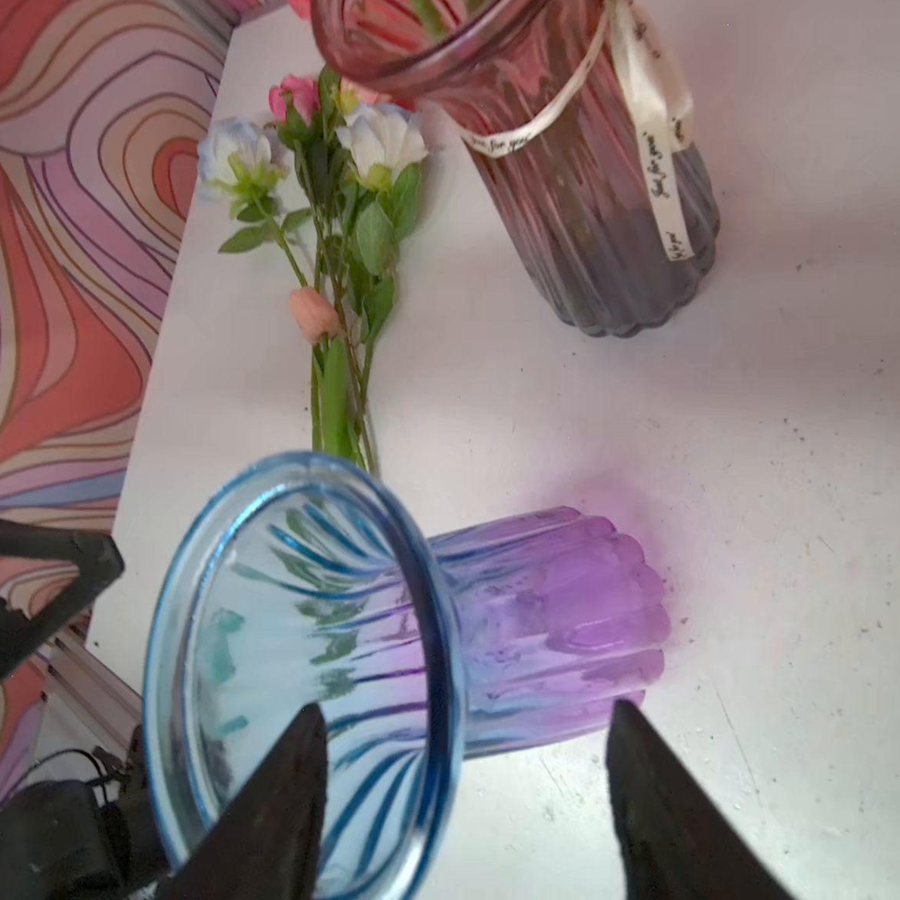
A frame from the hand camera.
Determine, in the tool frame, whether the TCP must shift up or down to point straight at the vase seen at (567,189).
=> Up.
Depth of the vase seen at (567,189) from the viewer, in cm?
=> Approx. 20.3 centimetres.
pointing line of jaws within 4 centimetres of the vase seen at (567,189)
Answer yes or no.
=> No.
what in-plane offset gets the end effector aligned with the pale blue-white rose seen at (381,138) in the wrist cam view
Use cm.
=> 5.1 centimetres left and 9.8 centimetres up.
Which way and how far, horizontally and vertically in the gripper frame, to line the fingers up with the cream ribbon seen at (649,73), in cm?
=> 6.4 centimetres right and 10.9 centimetres up.
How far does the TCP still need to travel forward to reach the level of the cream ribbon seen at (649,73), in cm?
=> Approx. 13.4 centimetres.
